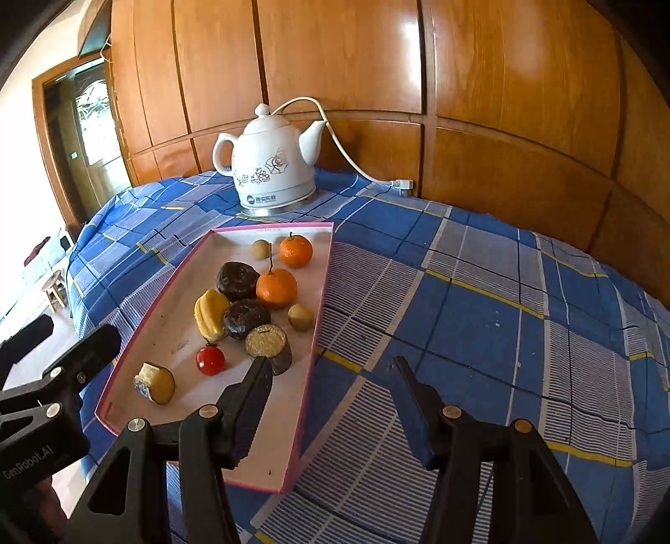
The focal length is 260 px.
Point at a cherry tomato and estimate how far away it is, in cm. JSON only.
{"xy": [210, 359], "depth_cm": 19.1}
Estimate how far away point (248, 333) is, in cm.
21.1
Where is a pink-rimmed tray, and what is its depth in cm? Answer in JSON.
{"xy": [166, 339], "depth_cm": 23.4}
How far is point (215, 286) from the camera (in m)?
0.291
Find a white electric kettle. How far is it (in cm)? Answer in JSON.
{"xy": [271, 168], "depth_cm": 37.0}
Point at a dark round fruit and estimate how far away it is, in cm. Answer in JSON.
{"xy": [247, 314], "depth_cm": 21.8}
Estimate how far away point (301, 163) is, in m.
0.391
